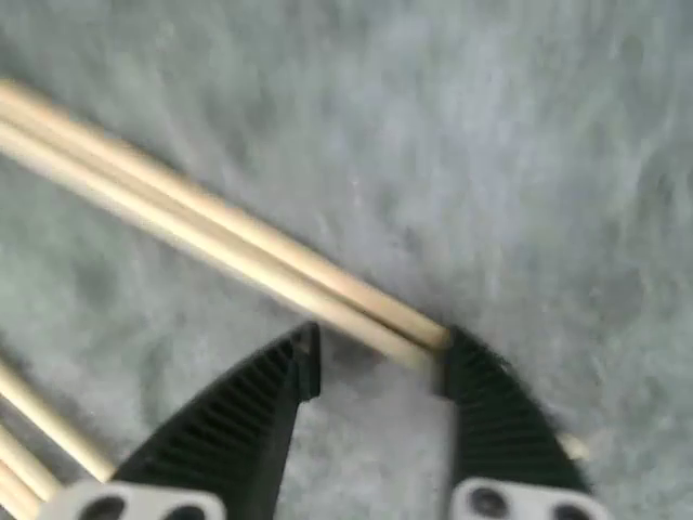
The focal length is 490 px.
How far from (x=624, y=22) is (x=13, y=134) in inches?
5.33

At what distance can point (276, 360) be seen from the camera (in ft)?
0.361

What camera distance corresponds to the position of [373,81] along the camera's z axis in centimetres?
10.7

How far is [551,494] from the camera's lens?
0.077 metres

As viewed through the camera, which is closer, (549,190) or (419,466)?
(549,190)

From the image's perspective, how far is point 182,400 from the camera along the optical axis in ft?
0.446

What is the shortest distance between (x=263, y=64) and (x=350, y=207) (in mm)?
37

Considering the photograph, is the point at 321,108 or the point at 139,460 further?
the point at 321,108

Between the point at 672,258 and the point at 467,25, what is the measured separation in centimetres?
8.1

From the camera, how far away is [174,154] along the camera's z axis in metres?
0.112

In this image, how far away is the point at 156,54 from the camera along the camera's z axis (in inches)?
4.09

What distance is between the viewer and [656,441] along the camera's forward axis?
145mm

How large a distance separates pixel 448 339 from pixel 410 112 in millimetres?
57

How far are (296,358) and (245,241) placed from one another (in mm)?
31

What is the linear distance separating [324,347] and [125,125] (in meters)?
0.072

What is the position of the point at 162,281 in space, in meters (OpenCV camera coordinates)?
(-0.049, 0.005, 0.122)

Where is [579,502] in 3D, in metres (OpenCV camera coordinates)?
(0.035, 0.038, 0.077)

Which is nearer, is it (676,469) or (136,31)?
(136,31)

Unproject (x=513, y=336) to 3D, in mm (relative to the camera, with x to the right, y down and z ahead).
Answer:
(43, 21, 134)

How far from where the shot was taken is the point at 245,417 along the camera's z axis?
0.094 meters

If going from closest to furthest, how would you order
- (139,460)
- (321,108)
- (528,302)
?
(139,460), (321,108), (528,302)

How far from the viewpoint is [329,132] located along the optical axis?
11.1 centimetres

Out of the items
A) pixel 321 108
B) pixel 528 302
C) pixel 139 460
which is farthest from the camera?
pixel 528 302
